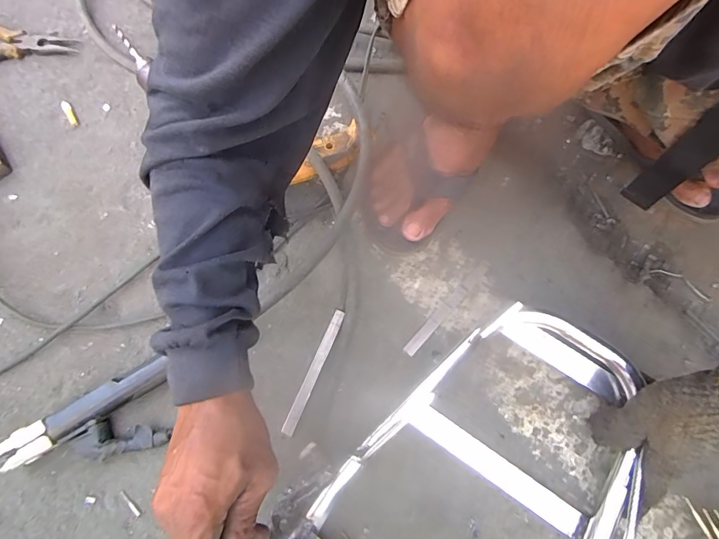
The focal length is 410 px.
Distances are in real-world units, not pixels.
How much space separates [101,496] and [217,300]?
0.31m

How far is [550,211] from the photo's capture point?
523 millimetres

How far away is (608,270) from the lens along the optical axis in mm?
496

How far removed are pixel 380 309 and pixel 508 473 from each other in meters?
0.21

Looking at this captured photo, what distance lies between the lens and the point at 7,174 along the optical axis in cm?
52.0

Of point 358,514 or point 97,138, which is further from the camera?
point 97,138

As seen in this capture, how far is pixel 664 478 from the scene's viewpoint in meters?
0.37

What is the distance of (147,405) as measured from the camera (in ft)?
1.47

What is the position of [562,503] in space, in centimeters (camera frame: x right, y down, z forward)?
(20.4, 23.5, 41.8)

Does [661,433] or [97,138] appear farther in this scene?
[97,138]

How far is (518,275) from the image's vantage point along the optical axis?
487 millimetres

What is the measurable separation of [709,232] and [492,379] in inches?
14.69

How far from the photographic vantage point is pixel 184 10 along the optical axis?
0.23 metres

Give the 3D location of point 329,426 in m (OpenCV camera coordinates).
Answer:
(-0.031, 0.163, 0.428)

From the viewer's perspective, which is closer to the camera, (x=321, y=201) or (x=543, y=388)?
(x=543, y=388)

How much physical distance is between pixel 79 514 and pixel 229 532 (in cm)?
27.7

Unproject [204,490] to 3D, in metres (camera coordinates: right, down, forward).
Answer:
(-0.095, 0.135, 0.250)

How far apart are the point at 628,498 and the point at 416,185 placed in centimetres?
37.0

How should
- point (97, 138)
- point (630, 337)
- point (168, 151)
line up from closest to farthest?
point (168, 151) < point (630, 337) < point (97, 138)

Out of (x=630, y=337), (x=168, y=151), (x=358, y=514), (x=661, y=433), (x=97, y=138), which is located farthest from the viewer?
(x=97, y=138)

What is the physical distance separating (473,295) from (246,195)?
0.954 ft

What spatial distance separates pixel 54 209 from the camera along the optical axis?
1.686 feet

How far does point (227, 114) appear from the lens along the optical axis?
273 mm
